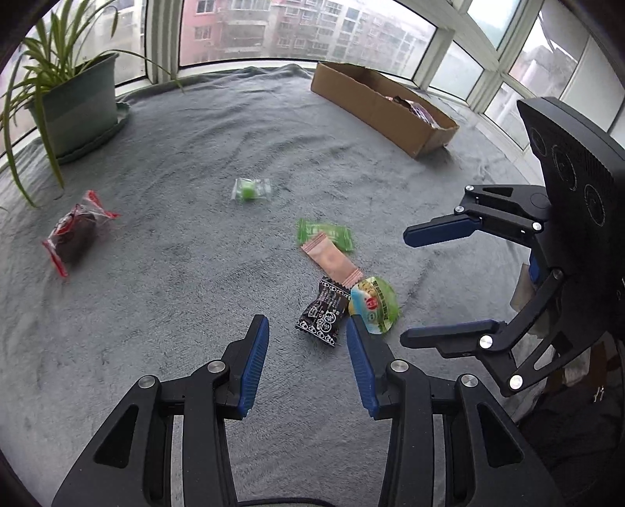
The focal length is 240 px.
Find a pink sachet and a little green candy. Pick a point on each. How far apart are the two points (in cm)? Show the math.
Pink sachet: at (332, 259), depth ≈ 18.1 cm
Little green candy: at (250, 190), depth ≈ 19.2 cm
Offset across the image ≈ 8.8 cm
Depth offset = 19.2 − 18.1 = 1.1 cm
Total distance = √(offset across the image² + depth offset²) = √(8.8² + 1.1²) = 8.9 cm
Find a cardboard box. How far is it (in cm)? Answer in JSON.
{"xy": [385, 107], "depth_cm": 29.4}
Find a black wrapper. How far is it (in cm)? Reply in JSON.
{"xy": [322, 309], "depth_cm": 15.5}
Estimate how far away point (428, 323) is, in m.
0.176
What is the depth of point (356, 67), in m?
0.393
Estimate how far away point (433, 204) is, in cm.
26.3
